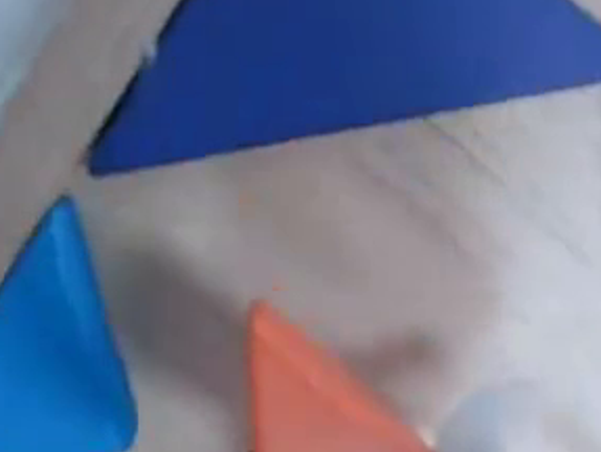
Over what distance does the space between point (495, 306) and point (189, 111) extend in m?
0.05

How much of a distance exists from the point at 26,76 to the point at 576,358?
0.268 feet

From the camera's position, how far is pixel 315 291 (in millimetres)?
128

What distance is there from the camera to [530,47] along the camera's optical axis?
113 mm

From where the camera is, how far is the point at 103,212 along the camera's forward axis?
4.90 inches

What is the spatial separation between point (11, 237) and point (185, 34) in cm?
3.4

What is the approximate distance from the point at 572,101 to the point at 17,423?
84 millimetres

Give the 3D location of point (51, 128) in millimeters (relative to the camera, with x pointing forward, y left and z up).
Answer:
(117, 30, 11)

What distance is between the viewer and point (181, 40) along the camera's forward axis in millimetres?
113

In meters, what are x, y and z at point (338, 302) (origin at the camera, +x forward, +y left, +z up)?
(0.129, -0.005, -0.010)

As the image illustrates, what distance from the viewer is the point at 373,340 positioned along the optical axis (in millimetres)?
130

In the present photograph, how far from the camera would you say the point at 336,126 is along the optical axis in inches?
4.56

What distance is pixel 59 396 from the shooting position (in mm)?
125

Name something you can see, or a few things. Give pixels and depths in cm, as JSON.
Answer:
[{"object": "large blue triangle", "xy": [361, 11], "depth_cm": 11.2}, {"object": "small blue triangle", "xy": [28, 356], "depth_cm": 12.4}, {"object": "wooden tray", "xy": [28, 178], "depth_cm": 11.9}]

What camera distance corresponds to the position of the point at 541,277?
0.13 m
